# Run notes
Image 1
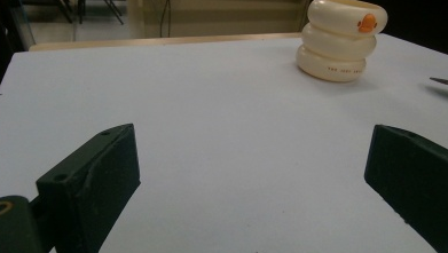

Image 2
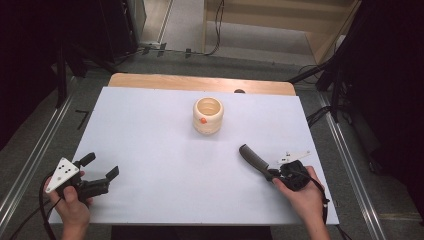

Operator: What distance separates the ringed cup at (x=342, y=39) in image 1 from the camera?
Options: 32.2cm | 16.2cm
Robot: 32.2cm
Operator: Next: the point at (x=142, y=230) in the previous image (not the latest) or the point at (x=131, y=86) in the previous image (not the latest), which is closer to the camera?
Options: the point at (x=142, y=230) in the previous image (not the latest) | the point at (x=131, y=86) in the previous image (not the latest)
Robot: the point at (x=142, y=230) in the previous image (not the latest)
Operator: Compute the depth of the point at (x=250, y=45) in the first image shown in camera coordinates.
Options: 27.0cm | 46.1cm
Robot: 46.1cm
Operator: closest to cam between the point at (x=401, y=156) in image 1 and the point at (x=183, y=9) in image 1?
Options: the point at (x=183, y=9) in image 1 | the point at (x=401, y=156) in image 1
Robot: the point at (x=401, y=156) in image 1
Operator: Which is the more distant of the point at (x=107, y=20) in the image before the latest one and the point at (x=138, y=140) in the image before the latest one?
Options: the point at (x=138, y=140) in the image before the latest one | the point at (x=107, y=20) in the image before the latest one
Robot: the point at (x=107, y=20) in the image before the latest one
